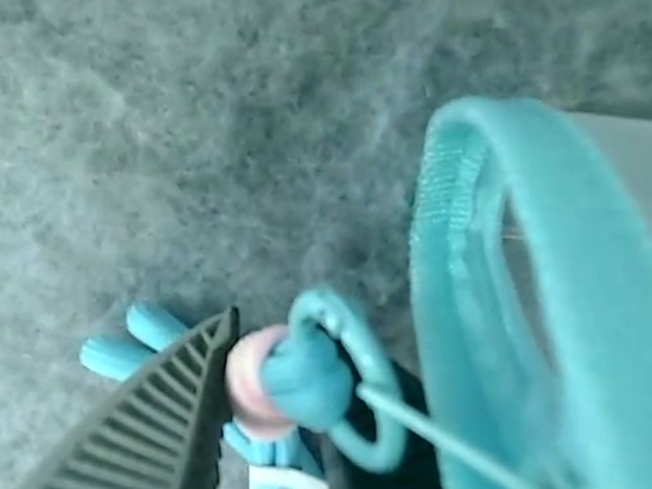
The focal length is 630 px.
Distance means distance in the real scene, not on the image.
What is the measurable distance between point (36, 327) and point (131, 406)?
3.7 cm

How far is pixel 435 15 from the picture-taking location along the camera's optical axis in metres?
0.11

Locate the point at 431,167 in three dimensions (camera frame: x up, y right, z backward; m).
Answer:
(0.015, 0.021, -0.125)

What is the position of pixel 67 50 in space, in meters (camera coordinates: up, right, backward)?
(0.037, -0.049, -0.120)

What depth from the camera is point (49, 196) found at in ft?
0.42

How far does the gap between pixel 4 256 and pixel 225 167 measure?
0.05m

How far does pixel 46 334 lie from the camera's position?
136 mm

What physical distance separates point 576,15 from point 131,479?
0.357ft

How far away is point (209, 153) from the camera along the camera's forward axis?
12.3 centimetres

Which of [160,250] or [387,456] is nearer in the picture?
[387,456]

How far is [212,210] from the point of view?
0.415 ft

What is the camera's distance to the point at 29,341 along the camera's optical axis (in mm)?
136

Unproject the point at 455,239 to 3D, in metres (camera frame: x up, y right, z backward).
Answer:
(0.001, 0.026, -0.127)

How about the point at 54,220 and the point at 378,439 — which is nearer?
the point at 378,439

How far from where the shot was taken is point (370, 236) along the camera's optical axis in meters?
0.13

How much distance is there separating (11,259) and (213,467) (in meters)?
0.06

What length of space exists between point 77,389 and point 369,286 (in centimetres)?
6.8

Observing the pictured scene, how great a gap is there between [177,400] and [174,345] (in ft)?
0.05

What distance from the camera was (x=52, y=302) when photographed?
13.4 cm

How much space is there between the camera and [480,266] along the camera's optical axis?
0.12m
